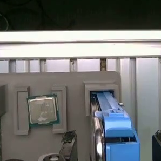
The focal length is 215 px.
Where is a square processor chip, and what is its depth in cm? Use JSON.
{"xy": [42, 109], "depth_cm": 26.0}
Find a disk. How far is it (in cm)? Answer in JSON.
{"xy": [118, 143], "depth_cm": 12.8}
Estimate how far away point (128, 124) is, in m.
0.132
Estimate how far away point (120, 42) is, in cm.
28.6
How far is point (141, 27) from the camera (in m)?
1.115
